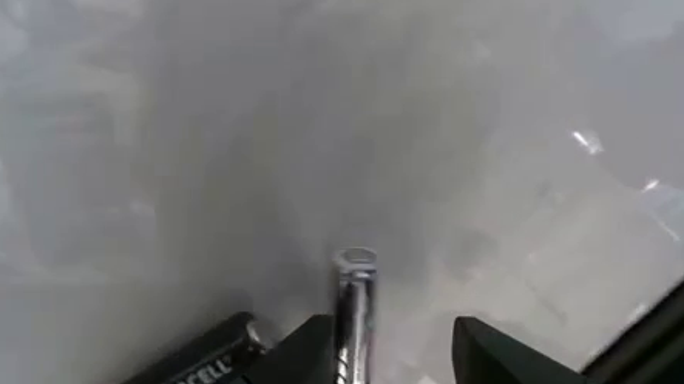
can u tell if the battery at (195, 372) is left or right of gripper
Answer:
Left.
